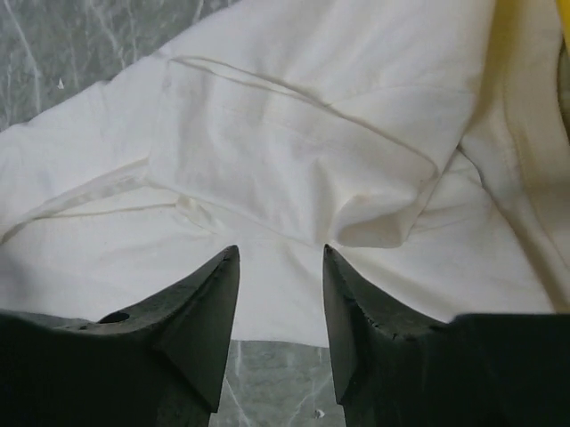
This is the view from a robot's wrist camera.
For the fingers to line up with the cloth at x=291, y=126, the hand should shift 0.4 centimeters right.
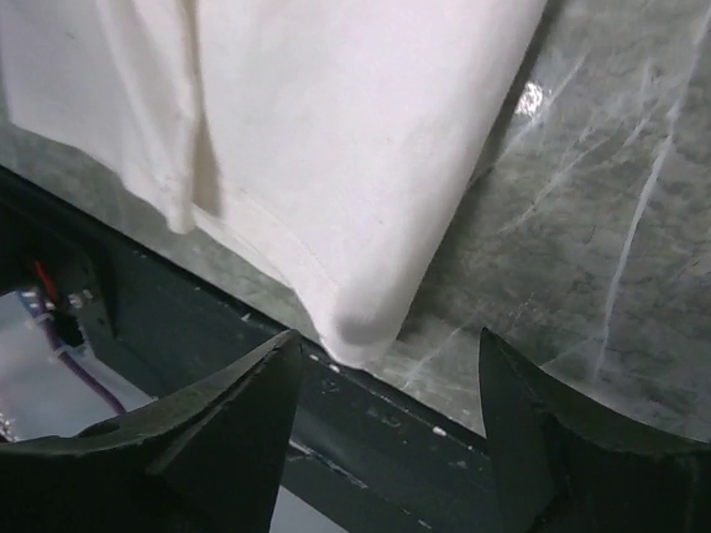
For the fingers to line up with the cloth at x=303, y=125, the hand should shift 2.7 centimeters left.
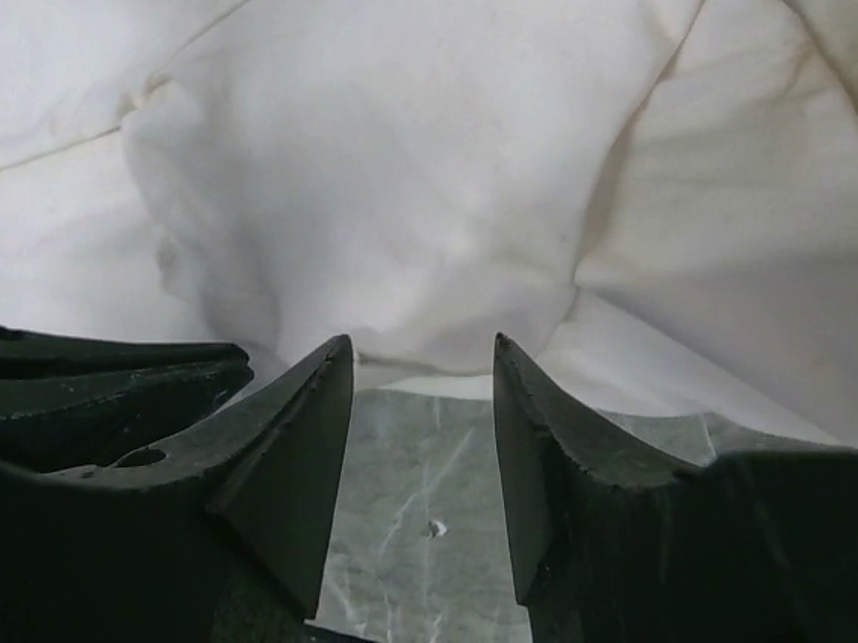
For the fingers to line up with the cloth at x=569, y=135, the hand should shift 4.1 centimeters right.
